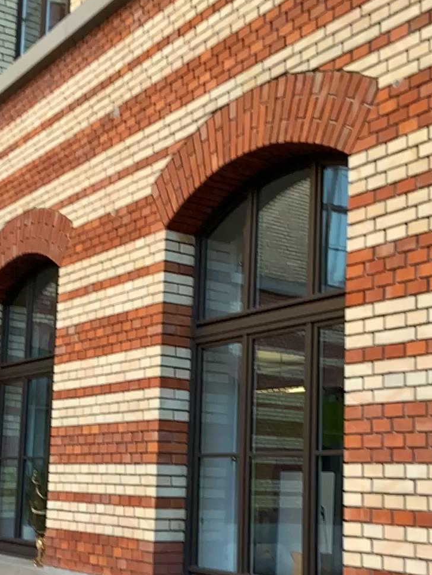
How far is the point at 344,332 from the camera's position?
4.75 m

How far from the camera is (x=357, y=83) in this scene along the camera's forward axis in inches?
194

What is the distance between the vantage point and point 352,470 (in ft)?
15.0

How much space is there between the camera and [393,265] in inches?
179

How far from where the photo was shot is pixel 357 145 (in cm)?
487
